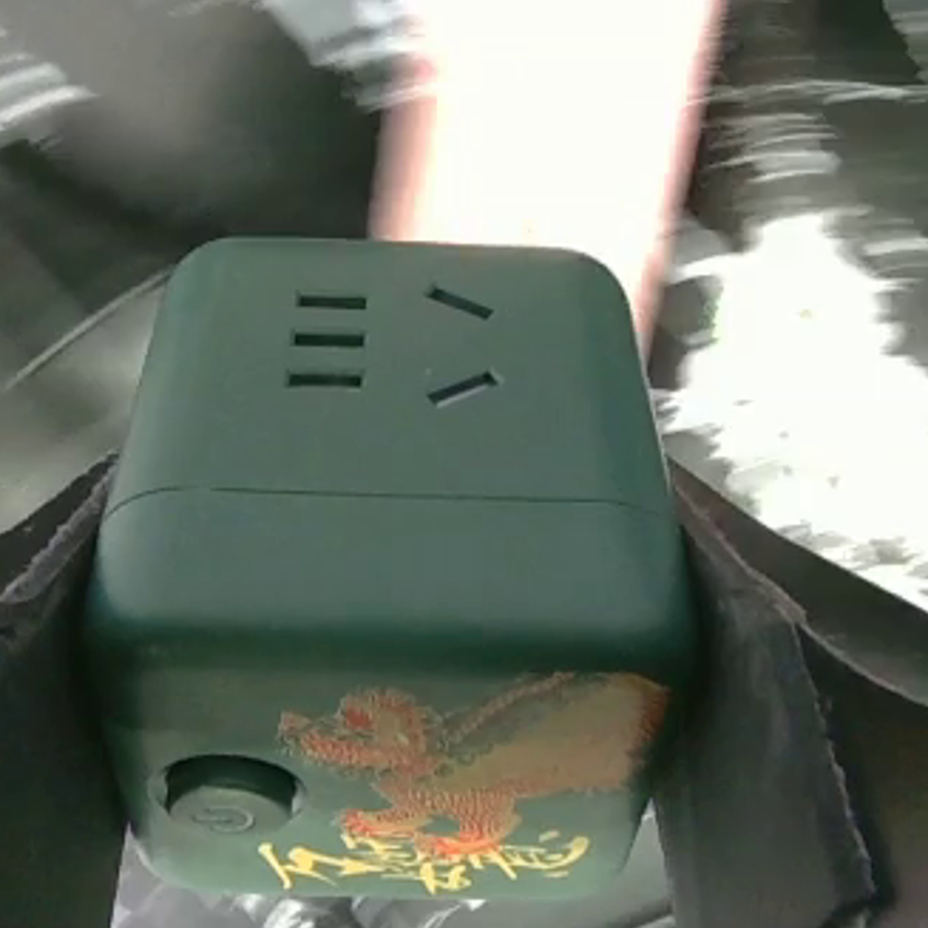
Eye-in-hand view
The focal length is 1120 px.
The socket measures 0.052 m across.
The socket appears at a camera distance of 0.094 m.
